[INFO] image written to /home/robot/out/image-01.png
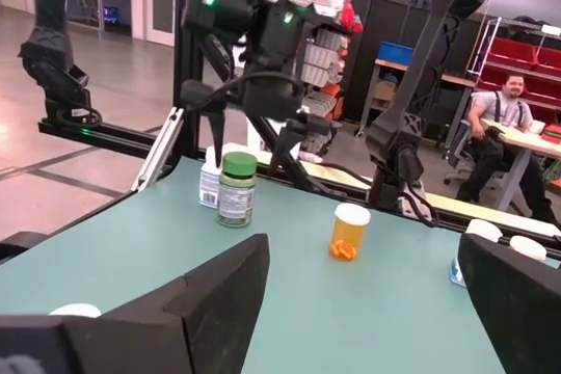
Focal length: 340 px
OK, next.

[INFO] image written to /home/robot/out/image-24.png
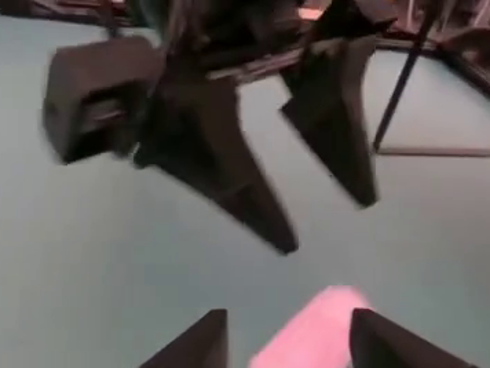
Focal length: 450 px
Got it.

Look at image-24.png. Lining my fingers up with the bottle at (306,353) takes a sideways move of 15 millimeters to the right.
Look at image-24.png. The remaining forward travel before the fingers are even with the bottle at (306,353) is 64 millimeters.
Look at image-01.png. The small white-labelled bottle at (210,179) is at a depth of 473 millimeters.
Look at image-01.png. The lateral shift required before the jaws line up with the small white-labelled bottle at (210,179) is 181 millimeters to the left.
